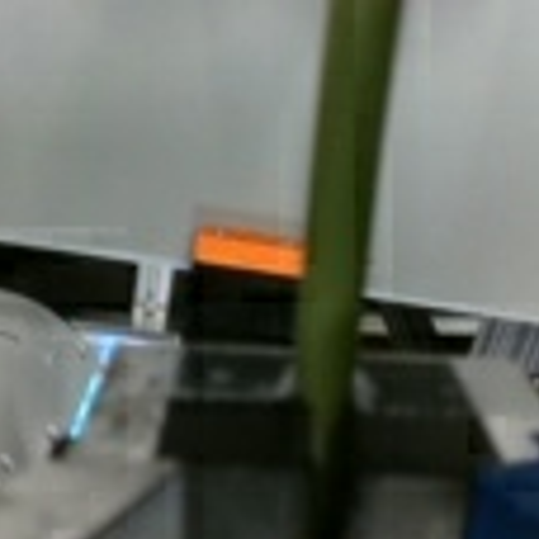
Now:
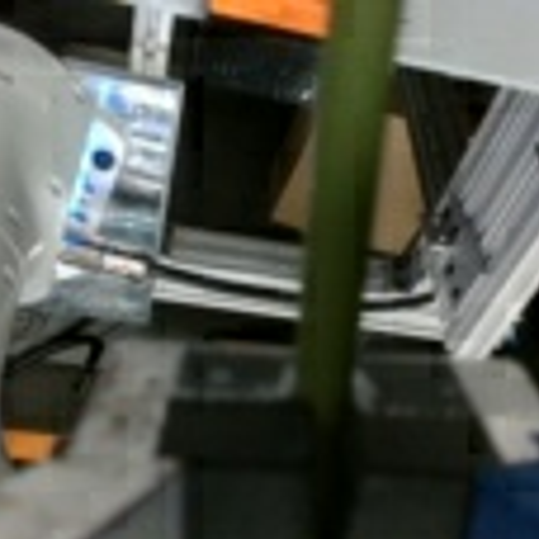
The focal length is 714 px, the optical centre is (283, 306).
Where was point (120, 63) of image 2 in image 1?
[122, 323]
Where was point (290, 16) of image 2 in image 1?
[268, 260]
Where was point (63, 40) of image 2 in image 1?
[71, 305]
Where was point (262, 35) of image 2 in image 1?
[247, 283]
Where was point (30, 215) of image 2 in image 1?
[21, 464]
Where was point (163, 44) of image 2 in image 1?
[162, 304]
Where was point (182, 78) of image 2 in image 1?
[179, 332]
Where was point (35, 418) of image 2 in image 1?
out of view
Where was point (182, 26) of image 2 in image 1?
[179, 287]
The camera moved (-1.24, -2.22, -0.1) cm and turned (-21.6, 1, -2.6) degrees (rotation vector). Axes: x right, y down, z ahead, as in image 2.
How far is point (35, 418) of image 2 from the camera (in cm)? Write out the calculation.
Match in image 1: out of view, so can't triangulate
Estimated depth ≈ 217.8 cm
